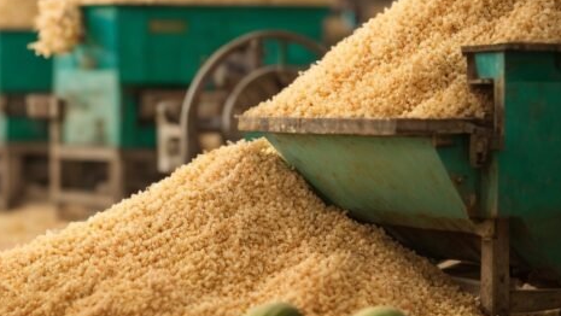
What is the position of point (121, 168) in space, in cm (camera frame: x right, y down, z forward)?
(-131, 8, 1275)

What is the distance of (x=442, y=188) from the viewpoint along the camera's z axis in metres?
6.80

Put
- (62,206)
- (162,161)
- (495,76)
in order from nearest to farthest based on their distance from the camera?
(495,76) → (162,161) → (62,206)

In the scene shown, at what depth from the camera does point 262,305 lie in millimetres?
6075

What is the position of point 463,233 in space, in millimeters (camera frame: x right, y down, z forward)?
(859, 353, 7236)

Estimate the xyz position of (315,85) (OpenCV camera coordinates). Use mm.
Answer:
(167, -349, 7383)

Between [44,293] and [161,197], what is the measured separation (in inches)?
36.6

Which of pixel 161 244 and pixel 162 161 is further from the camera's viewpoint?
pixel 162 161

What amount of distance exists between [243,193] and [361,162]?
26.1 inches

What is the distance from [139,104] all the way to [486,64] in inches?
249

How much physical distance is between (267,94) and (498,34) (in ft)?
12.1

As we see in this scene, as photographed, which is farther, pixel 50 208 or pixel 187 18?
pixel 50 208

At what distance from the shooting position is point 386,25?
7307 mm

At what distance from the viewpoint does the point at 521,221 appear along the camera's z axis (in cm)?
686

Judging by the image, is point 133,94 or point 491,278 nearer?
point 491,278

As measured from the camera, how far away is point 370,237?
288 inches

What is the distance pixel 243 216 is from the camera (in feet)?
23.6

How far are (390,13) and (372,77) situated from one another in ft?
1.62

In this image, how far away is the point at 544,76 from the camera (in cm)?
673

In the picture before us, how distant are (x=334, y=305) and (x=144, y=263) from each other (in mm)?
925

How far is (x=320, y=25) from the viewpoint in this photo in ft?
41.6

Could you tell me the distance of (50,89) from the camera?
611 inches

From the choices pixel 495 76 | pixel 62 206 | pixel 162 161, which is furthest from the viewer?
pixel 62 206
